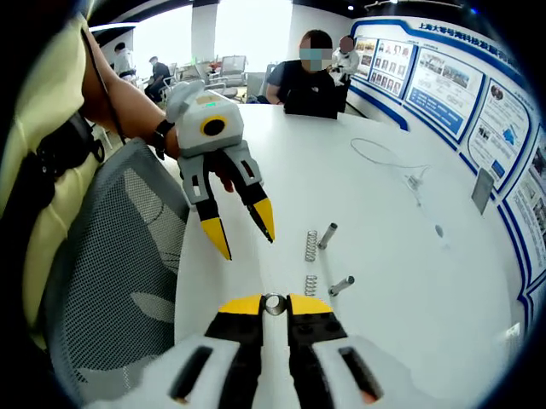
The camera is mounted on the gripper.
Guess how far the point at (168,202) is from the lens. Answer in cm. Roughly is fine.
28 cm

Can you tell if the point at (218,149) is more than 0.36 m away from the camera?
no

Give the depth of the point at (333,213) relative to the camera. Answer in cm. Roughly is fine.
33 cm

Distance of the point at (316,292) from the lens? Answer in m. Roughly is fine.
0.23 m

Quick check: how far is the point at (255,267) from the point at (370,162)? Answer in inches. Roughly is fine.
18 in

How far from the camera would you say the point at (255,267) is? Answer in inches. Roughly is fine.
10 in

